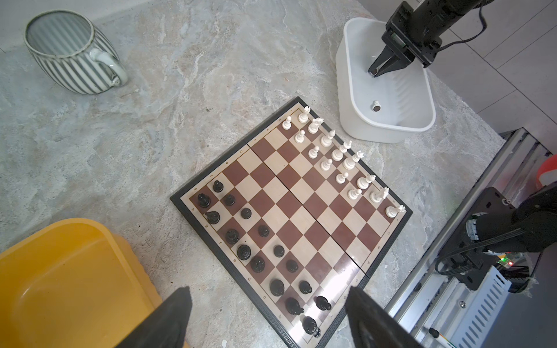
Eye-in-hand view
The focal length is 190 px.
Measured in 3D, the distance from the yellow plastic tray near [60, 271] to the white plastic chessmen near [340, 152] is 440 mm.
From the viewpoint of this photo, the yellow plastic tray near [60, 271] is 254 mm away.
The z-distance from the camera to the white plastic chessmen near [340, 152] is 345 mm.
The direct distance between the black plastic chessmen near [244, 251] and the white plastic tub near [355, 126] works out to 282 mm.
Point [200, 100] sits 367 mm from the camera.
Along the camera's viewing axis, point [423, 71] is 381 mm out.
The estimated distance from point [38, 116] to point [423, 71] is 687 mm.
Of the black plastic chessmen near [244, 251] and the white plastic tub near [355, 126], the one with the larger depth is the white plastic tub.
